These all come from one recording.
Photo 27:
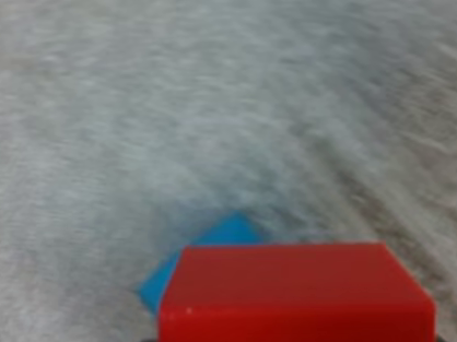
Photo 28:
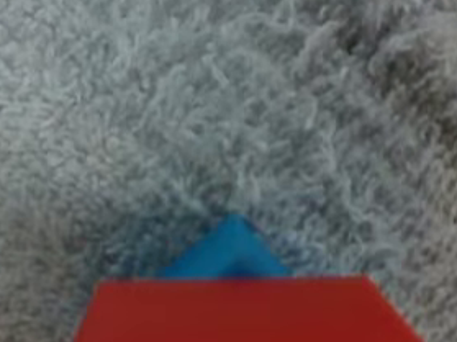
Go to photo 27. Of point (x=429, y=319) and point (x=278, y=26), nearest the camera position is point (x=429, y=319).
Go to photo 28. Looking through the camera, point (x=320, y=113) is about 0.175 m away.
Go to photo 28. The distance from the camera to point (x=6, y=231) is 0.178 m.
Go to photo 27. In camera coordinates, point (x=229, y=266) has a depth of 0.111 m.
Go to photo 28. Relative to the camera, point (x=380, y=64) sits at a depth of 0.174 m.
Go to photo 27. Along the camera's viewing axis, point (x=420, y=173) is 0.235 m out.
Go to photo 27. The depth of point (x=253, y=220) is 0.237 m.
